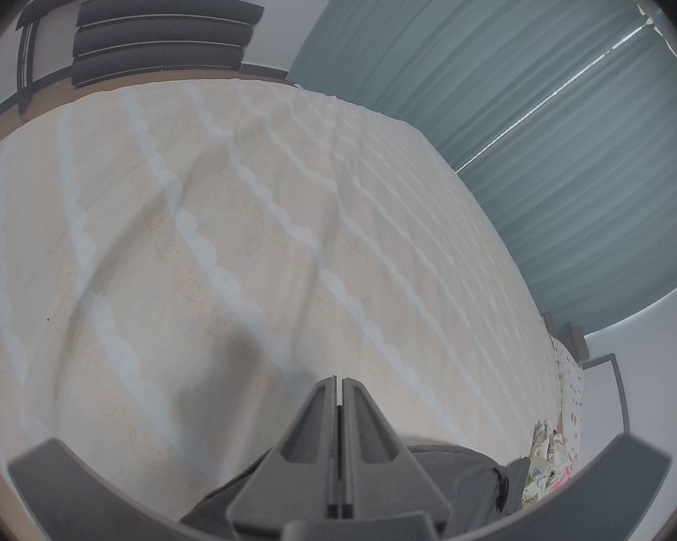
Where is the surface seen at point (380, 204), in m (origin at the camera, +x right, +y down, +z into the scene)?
(0.060, -0.095, 0.288)

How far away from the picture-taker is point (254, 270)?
142 millimetres

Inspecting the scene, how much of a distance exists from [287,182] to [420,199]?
0.977ft

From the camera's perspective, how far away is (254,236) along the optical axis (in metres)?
0.15

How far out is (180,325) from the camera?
100 millimetres

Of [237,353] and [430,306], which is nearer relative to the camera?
[237,353]

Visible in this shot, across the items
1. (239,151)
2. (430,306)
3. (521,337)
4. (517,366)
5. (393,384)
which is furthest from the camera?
(521,337)

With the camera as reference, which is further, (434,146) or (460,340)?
(434,146)

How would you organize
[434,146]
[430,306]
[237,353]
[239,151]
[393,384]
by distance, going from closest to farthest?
[237,353] < [393,384] < [239,151] < [430,306] < [434,146]

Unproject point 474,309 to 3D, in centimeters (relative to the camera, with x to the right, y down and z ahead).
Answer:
(24.4, 6.8, 32.5)

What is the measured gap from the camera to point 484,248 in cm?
55.0

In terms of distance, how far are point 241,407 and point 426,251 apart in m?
0.30

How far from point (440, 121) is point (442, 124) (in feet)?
0.06

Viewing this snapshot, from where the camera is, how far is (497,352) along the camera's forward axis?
32.2cm

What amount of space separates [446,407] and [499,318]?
0.33 m

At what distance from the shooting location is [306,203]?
0.20m

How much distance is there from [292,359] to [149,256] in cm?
11.6

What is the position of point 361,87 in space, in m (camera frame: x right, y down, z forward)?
(0.183, -1.438, 1.294)

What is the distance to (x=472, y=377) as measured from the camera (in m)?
0.24

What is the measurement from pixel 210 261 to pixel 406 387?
19.5cm

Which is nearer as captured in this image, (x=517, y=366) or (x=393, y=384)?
(x=393, y=384)

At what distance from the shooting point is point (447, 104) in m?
1.03

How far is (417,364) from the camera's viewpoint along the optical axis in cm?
19.0
